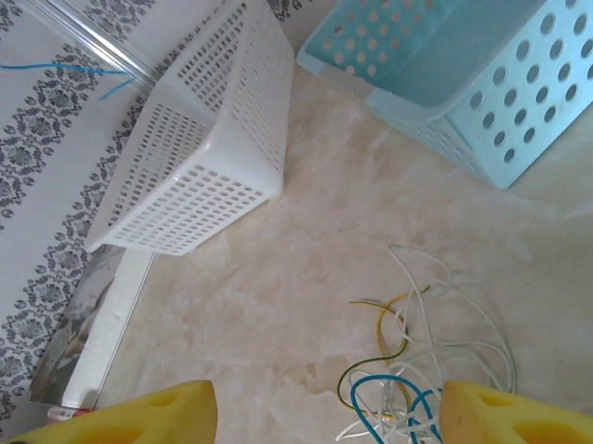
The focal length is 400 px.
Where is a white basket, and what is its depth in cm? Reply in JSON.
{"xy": [200, 162], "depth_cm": 33.7}
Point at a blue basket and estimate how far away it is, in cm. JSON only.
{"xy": [484, 81], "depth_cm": 18.3}
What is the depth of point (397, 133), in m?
0.337
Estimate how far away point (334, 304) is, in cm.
29.5
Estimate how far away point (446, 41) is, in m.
0.344
